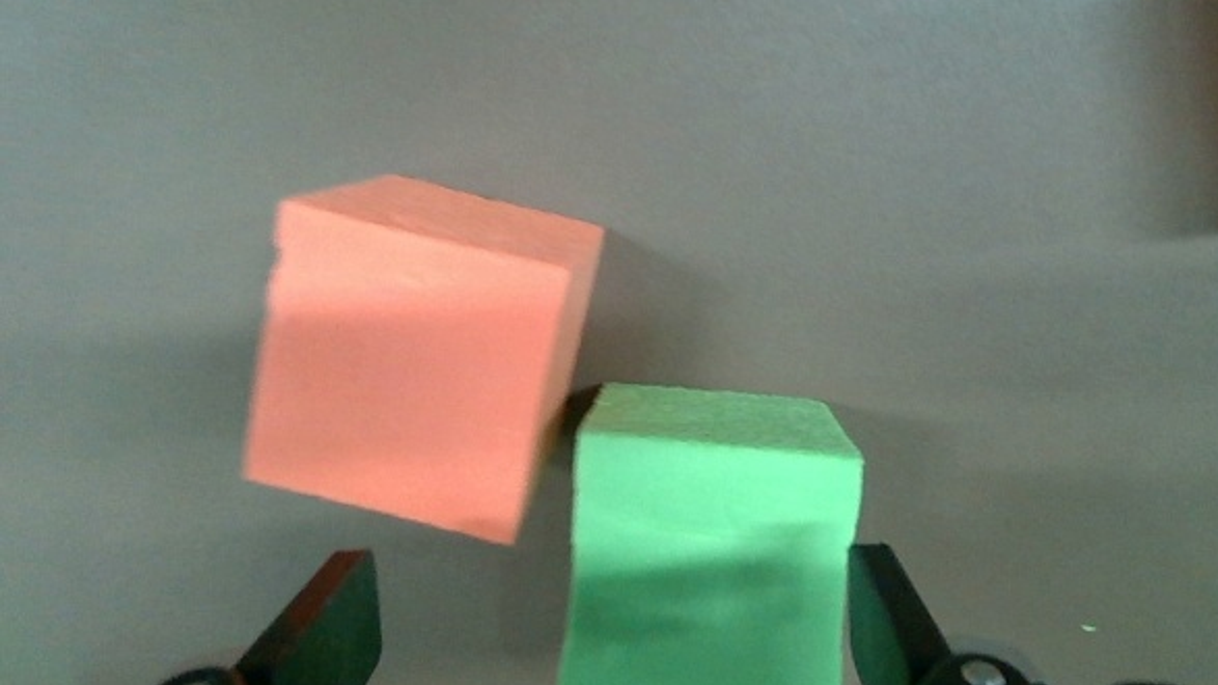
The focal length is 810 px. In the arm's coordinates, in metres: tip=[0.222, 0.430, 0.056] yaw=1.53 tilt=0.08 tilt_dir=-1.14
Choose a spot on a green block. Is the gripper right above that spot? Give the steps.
Green block: pixel (716, 497)
Going straight down, the gripper lands at: (615, 559)
Gap right in the picture ≈ 0.020 m
Gap up in the picture ≈ 0.013 m
Picture right, in the arm's axes = (cos(yaw), sin(yaw)) = (cos(1.53), sin(1.53)) = (0.041, 0.999)
Picture up, in the arm's axes = (-sin(yaw), cos(yaw)) = (-0.999, 0.041)
Move = gap right × picture right + gap up × picture up = 0.020 × (0.041, 0.999) + 0.013 × (-0.999, 0.041) = (-0.012, 0.021) m
New position = tip + move = (0.222, 0.430) + (-0.012, 0.021) = (0.210, 0.451) m
Length of the move = √((-0.012)² + 0.021²) = 0.024 m
Lined up (within 0.02 m)? 0.024 ≥ 0.02, so no
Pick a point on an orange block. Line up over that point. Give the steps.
Orange block: pixel (422, 337)
Going straight down, the gripper lands at: (615, 559)
Gap right in the picture ≈ -0.038 m
Gap up in the picture ≈ 0.046 m
Picture right, in the arm's axes = (cos(yaw), sin(yaw)) = (cos(1.53), sin(1.53)) = (0.041, 0.999)
Picture up, in the arm's axes = (-sin(yaw), cos(yaw)) = (-0.999, 0.041)
Move = gap right × picture right + gap up × picture up = -0.038 × (0.041, 0.999) + 0.046 × (-0.999, 0.041) = (-0.048, -0.036) m
New position = tip + move = (0.222, 0.430) + (-0.048, -0.036) = (0.174, 0.394) m
Length of the move = √((-0.048)² + (-0.036)²) = 0.060 m
Lined up to begin with (within 0.02 m)? 0.060 ≥ 0.02, so no
